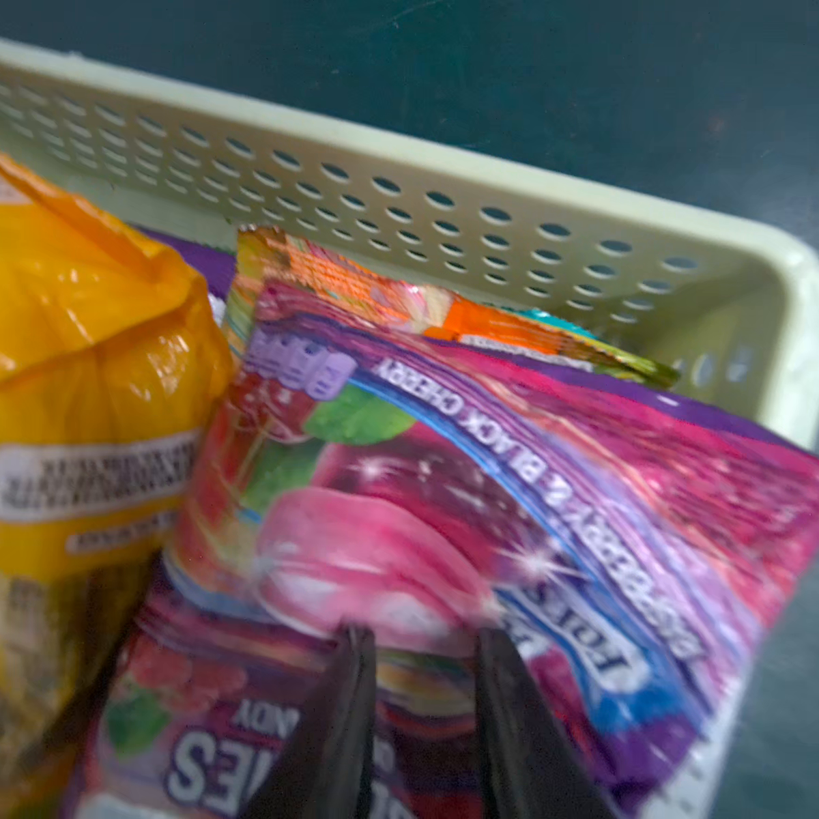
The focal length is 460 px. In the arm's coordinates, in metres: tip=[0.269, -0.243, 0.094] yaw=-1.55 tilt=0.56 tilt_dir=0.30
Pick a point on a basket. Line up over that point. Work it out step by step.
Basket: pixel (692, 285)
Going straight down, the gripper lands at: (428, 655)
Offset right in the picture ≈ 0.062 m
Offset up in the picture ≈ 0.076 m
Picture right, in the arm's axes = (cos(yaw), sin(yaw)) = (cos(-1.55), sin(-1.55)) = (0.021, -1.000)
Picture up, in the arm's axes = (-sin(yaw), cos(yaw)) = (1.000, 0.021)
Move = offset right * picture right + offset up * picture up = 0.062 * (0.021, -1.000) + 0.076 * (1.000, 0.021) = (0.077, -0.060) m
Target = tip + move = (0.269, -0.243) + (0.077, -0.060) = (0.346, -0.303) m
Length of the move = sqrt(0.077^2 + (-0.060)^2) = 0.098 m
Lined up to begin with (within 0.02 m)? 0.098 >= 0.02, so no
